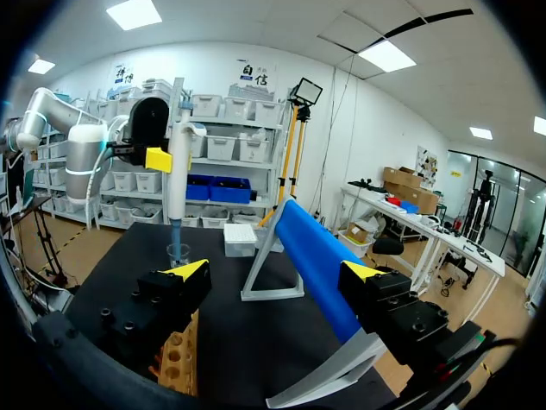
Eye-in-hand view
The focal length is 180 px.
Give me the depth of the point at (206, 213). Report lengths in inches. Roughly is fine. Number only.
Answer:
82
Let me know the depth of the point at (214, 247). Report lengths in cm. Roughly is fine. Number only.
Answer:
62
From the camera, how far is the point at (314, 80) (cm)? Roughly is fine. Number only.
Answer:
213
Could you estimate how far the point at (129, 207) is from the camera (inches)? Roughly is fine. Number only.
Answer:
69
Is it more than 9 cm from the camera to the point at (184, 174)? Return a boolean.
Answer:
true
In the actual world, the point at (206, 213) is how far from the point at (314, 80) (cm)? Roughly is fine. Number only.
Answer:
234
